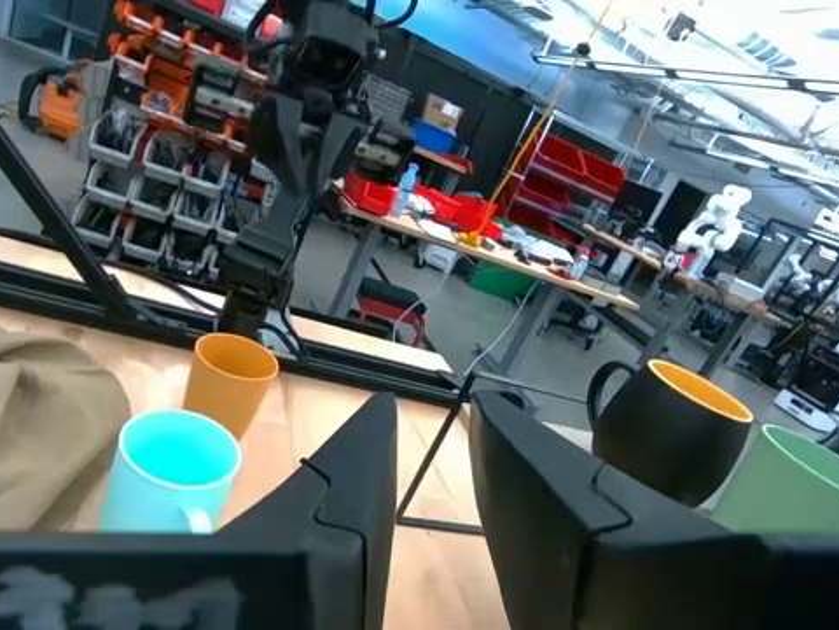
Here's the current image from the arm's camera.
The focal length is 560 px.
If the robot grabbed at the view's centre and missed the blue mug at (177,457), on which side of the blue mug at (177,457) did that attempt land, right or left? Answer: right
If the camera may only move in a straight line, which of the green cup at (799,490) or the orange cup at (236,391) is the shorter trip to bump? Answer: the green cup
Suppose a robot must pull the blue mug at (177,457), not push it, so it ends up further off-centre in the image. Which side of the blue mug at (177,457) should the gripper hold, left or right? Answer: left
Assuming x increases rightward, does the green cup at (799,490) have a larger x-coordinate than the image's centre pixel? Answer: yes
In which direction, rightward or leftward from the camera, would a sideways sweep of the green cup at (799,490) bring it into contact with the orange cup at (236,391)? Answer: leftward
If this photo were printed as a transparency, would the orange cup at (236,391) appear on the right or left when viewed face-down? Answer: right
